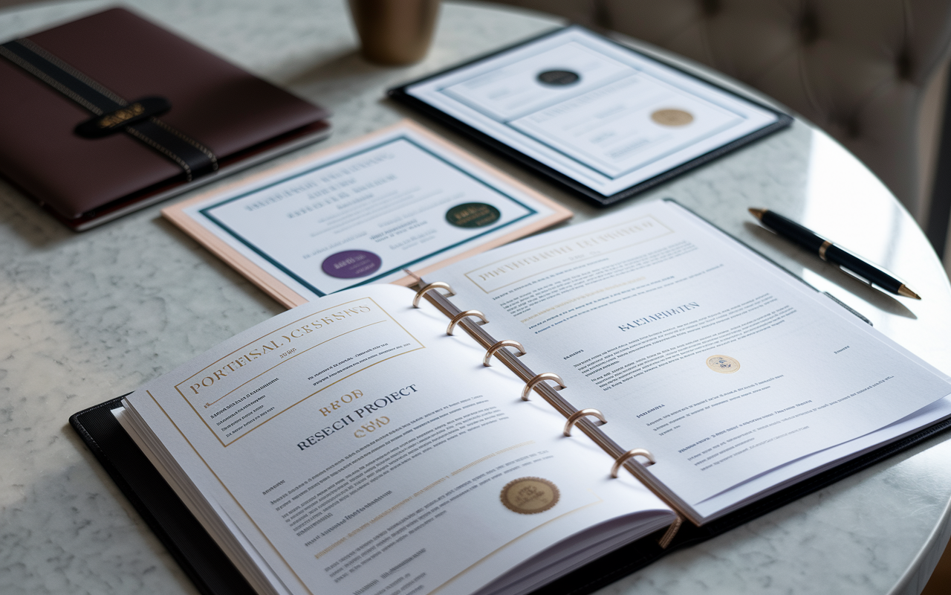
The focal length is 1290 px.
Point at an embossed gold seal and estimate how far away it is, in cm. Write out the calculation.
Pixel: (529, 495)
Edge pixels: (499, 496), (559, 494)
Size in the image = √((559 − 499)² + (496 − 494)²) = 60 px
True size ≈ 2.9 cm
Depth = focal length × true size / size in the image = 1290 × 2.9 / 60 = 62.4 cm
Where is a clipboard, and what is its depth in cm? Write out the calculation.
Pixel: (570, 91)
Edge pixels: (387, 91), (787, 126)
Size in the image = √((787 − 387)² + (126 − 91)²) = 402 px
True size ≈ 30.8 cm
Depth = focal length × true size / size in the image = 1290 × 30.8 / 402 = 98.8 cm
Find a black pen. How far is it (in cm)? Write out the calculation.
Pixel: (833, 252)
Edge pixels: (751, 208), (920, 298)
Size in the image = √((920 − 751)² + (298 − 208)²) = 191 px
True size ≈ 12.3 cm
Depth = focal length × true size / size in the image = 1290 × 12.3 / 191 = 83.1 cm
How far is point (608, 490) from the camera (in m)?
0.65
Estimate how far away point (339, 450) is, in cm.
67.1
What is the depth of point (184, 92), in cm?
99.2
